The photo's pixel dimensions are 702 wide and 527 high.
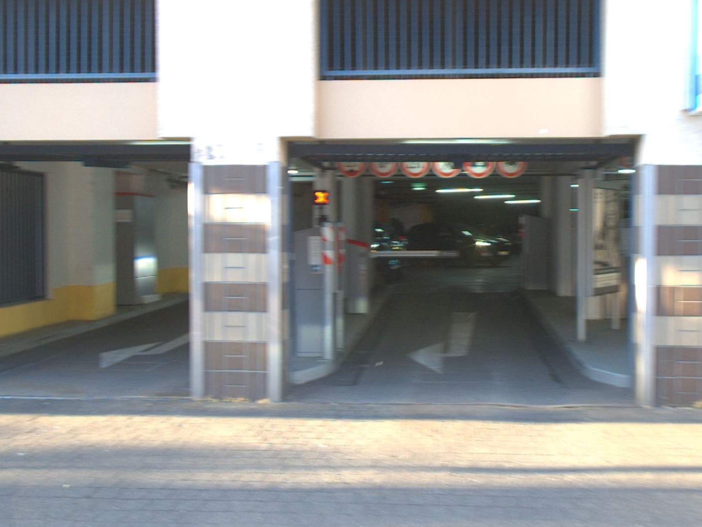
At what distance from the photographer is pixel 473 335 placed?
36.3 ft

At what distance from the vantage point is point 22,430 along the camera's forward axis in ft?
21.2

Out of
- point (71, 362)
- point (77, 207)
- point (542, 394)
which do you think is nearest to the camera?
point (542, 394)

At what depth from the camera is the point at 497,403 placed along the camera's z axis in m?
7.01

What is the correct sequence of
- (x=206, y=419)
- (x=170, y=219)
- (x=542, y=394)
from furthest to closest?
(x=170, y=219) > (x=542, y=394) > (x=206, y=419)

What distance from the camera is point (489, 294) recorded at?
52.3ft

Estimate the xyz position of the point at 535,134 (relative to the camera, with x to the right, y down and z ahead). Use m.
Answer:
(1.64, -1.09, 7.01)

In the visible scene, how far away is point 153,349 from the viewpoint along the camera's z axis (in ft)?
34.1

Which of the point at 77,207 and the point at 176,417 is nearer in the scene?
the point at 176,417

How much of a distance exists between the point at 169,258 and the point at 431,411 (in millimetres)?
10786

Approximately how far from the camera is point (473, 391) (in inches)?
298

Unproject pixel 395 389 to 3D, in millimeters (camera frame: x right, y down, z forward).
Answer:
(426, 1146, 7640)

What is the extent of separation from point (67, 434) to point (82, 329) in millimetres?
5643

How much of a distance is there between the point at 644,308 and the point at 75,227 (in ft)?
27.3

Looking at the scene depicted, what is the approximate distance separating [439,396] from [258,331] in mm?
1761

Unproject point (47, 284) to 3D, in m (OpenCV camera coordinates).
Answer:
(-4.39, 0.29, 11.87)

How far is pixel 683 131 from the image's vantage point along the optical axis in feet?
22.0

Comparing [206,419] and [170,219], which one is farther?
[170,219]

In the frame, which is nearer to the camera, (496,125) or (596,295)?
(496,125)

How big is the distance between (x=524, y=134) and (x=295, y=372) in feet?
10.3

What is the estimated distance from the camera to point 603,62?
694 cm

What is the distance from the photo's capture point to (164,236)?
53.4 feet

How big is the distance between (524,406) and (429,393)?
3.27 ft
